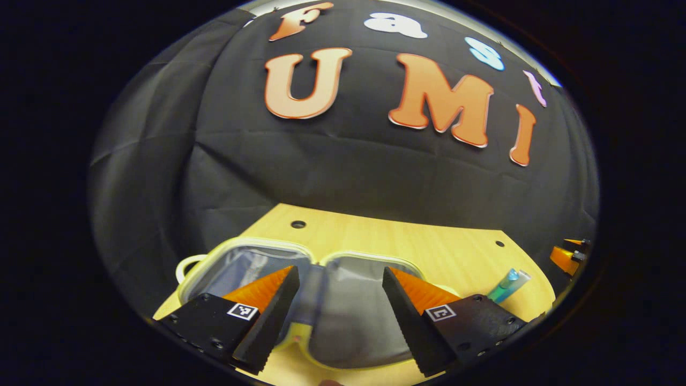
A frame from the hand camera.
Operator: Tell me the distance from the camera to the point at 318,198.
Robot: Approx. 60.3 cm.
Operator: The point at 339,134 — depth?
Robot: Approx. 47.4 cm.
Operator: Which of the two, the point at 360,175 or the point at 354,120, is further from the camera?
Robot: The point at 360,175.
